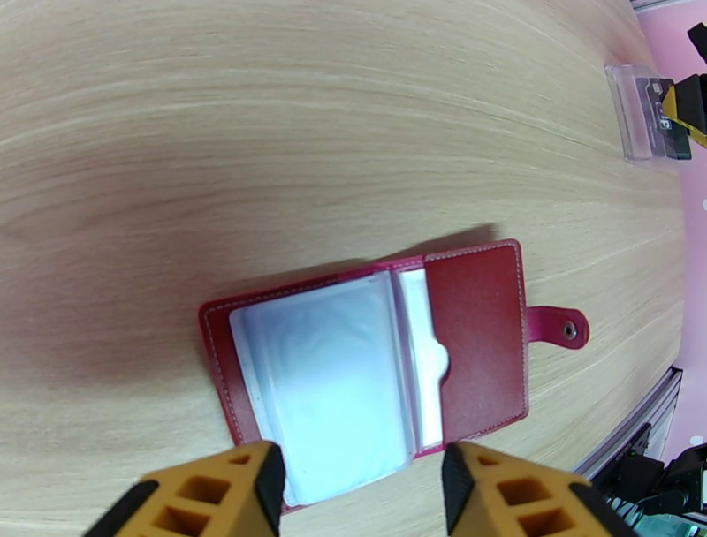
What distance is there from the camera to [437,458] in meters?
0.186

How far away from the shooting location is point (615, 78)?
257 millimetres

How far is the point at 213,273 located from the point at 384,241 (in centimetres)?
7.5

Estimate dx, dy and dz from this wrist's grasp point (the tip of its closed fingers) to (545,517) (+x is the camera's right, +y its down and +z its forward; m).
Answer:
(0.037, 0.003, -0.033)

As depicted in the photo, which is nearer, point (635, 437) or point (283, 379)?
point (283, 379)

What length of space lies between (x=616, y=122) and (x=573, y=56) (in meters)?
0.084

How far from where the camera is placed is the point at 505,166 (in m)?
0.195

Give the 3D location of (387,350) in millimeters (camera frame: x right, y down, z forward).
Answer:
(13, 31, 156)

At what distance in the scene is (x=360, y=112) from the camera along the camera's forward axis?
0.155 meters

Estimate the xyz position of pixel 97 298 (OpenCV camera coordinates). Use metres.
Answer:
(-0.099, 0.008, 0.114)

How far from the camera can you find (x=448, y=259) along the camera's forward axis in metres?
0.169

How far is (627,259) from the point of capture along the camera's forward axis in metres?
0.276

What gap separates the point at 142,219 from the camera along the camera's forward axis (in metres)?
0.120

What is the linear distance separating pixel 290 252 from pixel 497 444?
0.176 meters

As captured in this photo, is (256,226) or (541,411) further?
(541,411)

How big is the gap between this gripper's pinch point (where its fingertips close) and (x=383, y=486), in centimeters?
10.3

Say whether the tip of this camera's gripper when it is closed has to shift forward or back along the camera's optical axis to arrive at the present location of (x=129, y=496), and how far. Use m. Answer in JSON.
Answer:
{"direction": "back", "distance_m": 0.037}

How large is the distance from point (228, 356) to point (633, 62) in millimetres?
552

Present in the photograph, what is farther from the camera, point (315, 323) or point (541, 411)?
point (541, 411)

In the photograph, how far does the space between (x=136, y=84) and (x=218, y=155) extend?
0.050 meters

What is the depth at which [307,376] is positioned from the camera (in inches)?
5.54

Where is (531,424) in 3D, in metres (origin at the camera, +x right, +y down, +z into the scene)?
(0.121, 0.103, 0.222)

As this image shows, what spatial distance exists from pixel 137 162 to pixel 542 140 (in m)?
0.230

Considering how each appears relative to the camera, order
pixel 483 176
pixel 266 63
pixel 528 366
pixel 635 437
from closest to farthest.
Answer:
1. pixel 266 63
2. pixel 483 176
3. pixel 528 366
4. pixel 635 437

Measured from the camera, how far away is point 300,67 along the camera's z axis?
142 mm

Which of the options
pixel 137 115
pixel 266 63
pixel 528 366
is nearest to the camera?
pixel 137 115

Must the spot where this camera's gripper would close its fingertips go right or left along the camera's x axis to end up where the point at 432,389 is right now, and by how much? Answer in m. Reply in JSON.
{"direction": "right", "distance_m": 0.033}
